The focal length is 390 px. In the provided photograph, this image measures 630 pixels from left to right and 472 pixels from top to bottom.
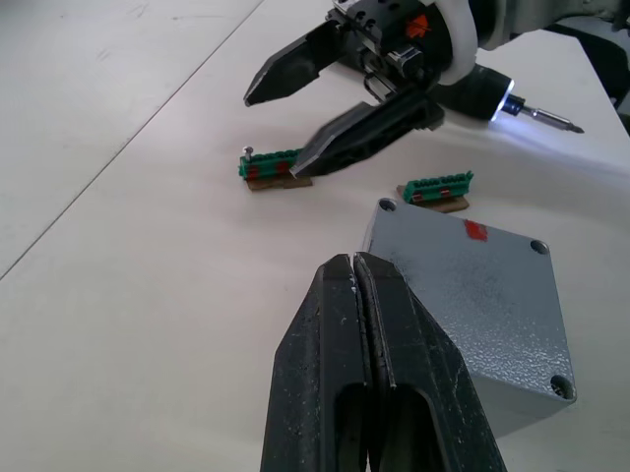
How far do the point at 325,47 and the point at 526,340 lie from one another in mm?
197

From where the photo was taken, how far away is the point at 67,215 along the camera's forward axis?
210 mm

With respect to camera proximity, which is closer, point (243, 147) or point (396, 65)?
point (396, 65)

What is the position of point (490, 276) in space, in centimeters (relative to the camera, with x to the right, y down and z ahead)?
(6.6, 1.5, 14.6)

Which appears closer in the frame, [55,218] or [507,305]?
[507,305]

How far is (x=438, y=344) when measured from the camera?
6.3cm

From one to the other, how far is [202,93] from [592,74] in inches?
15.60

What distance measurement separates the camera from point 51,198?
21.7cm

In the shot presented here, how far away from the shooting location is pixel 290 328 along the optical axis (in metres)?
0.070

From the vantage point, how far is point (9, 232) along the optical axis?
0.201m

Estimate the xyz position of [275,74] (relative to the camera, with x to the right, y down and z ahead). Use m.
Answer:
(-0.026, -0.102, 0.243)

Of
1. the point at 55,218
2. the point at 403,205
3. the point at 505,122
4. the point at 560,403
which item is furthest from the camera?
the point at 505,122

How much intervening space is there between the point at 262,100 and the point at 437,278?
6.90 inches

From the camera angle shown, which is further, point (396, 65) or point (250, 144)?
point (250, 144)

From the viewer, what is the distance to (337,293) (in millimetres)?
73

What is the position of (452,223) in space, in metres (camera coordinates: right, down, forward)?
(0.057, -0.005, 0.161)

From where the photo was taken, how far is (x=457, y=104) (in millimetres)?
303

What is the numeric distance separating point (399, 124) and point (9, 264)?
0.205m

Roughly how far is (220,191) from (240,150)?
0.033 meters

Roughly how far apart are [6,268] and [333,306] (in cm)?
19.9

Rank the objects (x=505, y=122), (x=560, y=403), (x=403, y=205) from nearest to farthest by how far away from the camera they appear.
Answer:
(x=560, y=403) < (x=403, y=205) < (x=505, y=122)

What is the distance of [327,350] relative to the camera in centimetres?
6.1

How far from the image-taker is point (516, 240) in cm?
16.0
